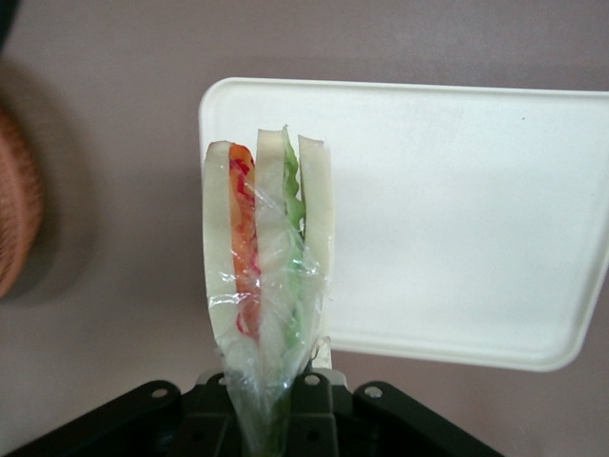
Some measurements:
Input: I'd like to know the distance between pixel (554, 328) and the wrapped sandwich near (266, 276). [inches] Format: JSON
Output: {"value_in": 14.3}
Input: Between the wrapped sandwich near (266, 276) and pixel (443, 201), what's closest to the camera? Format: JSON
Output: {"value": "wrapped sandwich near (266, 276)"}
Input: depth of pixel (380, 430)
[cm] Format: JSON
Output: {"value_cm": 10.1}
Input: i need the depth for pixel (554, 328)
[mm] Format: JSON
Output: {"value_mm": 367}
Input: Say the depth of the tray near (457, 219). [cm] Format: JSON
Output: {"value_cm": 34.6}
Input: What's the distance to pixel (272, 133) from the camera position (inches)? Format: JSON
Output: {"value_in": 6.0}
